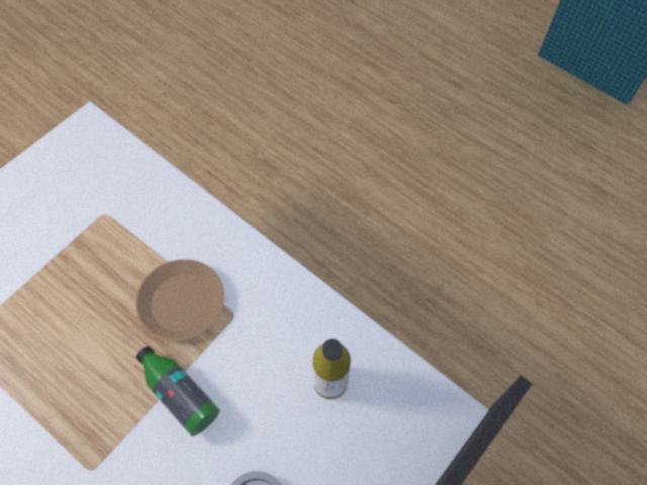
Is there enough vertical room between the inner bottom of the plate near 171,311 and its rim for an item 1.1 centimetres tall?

yes

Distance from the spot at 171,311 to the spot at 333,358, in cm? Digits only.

36.3

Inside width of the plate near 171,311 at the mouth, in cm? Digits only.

15.2

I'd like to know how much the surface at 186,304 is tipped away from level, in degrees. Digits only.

0

